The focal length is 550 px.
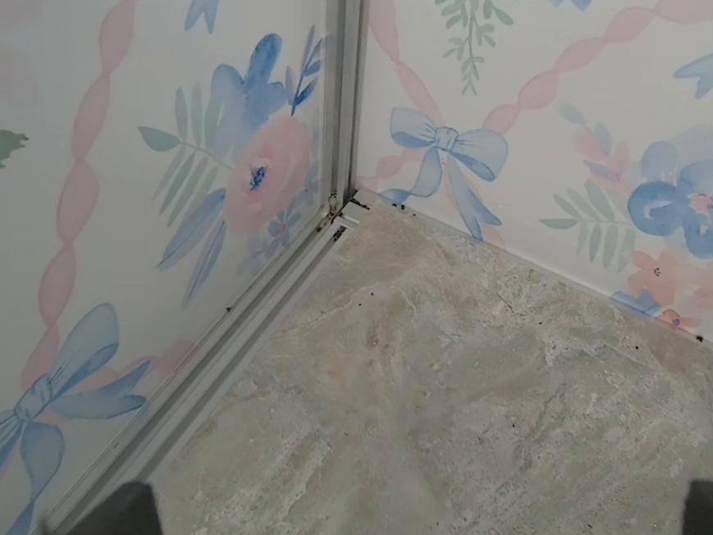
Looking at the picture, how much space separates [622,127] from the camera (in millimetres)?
498

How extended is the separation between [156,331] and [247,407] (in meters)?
0.102

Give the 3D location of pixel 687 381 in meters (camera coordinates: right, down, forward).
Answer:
(0.334, 0.106, 0.534)

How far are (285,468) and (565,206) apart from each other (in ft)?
1.216

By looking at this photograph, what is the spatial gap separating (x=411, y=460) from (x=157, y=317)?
246mm

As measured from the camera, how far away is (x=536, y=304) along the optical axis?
23.06 inches

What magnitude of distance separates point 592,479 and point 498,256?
240 millimetres

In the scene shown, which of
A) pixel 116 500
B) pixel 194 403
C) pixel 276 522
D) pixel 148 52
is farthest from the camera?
pixel 194 403

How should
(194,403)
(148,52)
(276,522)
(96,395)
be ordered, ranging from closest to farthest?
1. (148,52)
2. (276,522)
3. (96,395)
4. (194,403)

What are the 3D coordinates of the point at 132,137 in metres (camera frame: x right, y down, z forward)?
(-0.150, -0.085, 0.389)

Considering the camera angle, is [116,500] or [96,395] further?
[96,395]

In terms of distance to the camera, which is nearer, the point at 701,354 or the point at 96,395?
the point at 96,395

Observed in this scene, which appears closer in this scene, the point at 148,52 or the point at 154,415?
the point at 148,52

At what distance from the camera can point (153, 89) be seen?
386 mm

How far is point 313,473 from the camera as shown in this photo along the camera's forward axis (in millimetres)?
471

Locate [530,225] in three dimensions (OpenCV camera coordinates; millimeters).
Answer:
(204, -47, 620)

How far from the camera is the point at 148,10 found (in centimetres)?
35.1

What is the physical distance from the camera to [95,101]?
34.8 centimetres

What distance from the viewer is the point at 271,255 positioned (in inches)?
26.19

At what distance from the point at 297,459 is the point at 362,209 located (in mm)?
298

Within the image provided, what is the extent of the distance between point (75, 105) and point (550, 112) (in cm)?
41.1

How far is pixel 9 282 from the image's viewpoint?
35.4 cm

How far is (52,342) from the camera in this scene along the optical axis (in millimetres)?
410
